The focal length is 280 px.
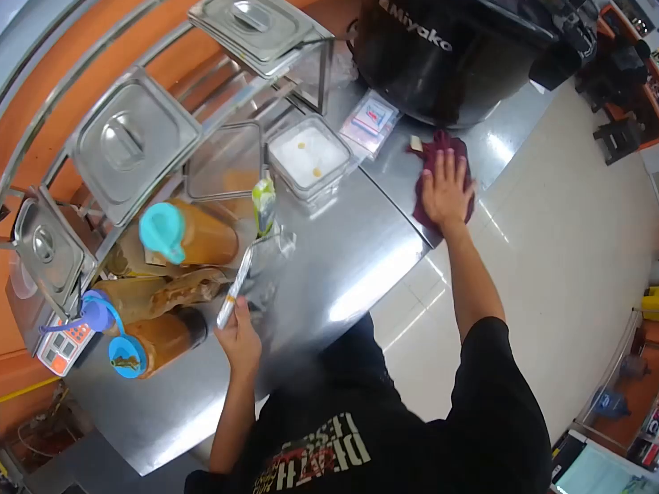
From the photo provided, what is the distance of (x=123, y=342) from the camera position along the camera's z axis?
26.0 cm

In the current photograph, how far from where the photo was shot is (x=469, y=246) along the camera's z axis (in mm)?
433

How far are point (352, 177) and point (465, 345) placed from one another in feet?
1.192

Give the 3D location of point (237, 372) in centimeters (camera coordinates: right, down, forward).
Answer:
(-13.6, 18.8, 36.2)

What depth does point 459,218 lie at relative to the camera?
0.470 m

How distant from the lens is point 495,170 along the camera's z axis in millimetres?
544

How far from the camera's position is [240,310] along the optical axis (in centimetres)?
37.3

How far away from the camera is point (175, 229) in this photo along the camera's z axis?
0.911 feet

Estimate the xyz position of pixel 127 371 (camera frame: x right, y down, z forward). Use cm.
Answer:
(-26.2, 16.3, 25.8)

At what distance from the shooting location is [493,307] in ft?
1.173

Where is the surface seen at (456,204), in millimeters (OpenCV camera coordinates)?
(247, -83, 489)

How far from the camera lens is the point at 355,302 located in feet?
3.417

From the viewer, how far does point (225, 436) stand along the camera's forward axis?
0.323 metres

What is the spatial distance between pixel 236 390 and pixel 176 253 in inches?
8.90
